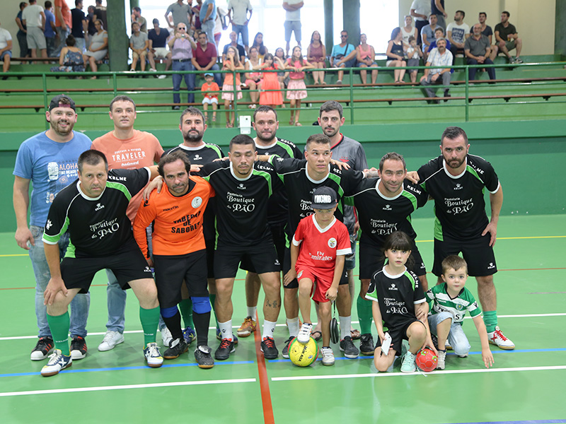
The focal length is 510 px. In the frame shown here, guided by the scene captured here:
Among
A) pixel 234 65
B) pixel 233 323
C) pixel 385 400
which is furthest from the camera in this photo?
pixel 234 65

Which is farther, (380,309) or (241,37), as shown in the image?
(241,37)

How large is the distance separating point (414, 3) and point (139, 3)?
11593 millimetres

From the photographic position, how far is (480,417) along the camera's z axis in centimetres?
393

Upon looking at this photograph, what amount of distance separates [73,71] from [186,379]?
13250 millimetres

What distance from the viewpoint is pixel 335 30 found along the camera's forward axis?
2202 centimetres

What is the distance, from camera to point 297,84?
1399cm

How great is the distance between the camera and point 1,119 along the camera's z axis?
49.1ft

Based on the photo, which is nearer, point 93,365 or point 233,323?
point 93,365

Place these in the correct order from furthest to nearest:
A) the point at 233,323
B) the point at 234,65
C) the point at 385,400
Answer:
the point at 234,65 → the point at 233,323 → the point at 385,400

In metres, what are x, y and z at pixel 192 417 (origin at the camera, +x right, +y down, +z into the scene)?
(-0.72, 1.62, 4.04)

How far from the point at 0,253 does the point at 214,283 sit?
709 centimetres

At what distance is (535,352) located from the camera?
5.16 metres

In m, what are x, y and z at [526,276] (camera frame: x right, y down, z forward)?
(3.74, 1.00, 7.89)

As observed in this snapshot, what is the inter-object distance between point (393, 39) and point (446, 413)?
1460 cm

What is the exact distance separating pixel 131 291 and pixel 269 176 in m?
3.61

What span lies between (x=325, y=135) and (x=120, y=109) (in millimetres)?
2207

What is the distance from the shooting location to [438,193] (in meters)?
5.44

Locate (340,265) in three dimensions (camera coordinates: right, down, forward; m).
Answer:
(0.58, 0.53, 5.11)

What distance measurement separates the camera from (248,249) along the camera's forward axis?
211 inches

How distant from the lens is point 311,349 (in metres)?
4.95

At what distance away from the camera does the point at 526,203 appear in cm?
1371
